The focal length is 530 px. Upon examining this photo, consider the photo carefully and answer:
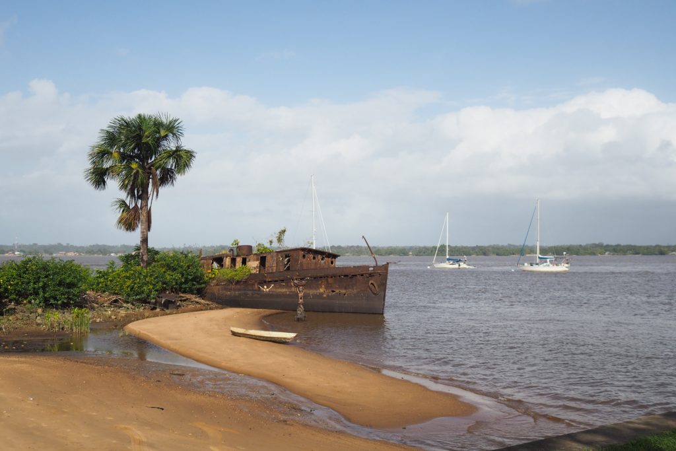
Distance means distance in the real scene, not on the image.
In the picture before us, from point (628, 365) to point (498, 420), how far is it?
9.51 metres

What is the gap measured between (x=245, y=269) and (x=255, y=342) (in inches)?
577

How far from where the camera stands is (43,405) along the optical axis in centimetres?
998

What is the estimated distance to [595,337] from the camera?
25.6 meters

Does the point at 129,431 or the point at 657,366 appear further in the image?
the point at 657,366

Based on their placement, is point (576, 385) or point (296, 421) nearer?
point (296, 421)

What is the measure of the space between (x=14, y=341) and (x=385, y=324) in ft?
58.2

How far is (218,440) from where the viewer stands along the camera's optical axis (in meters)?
9.17

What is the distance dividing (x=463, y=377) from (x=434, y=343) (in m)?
6.51

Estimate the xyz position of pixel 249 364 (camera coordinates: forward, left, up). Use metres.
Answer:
(17.03, 2.86, -4.48)

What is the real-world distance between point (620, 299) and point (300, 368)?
3727 cm

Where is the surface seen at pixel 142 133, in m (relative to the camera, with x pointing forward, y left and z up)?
(31.12, 11.51, 5.40)

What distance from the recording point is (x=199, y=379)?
14758 mm

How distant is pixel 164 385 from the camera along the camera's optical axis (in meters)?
13.4

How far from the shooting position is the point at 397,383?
15.8 metres

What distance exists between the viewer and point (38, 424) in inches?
348

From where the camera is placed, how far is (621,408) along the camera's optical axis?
1434 cm

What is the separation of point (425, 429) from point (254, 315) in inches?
766

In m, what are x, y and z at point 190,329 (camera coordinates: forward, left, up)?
(22.97, 6.40, -4.53)

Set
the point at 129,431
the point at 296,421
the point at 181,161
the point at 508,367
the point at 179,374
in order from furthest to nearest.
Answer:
the point at 181,161 > the point at 508,367 > the point at 179,374 > the point at 296,421 > the point at 129,431

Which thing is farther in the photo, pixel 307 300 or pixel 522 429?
pixel 307 300

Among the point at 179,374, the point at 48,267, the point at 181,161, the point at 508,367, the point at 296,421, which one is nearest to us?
the point at 296,421

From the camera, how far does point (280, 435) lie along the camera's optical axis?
9.95 m
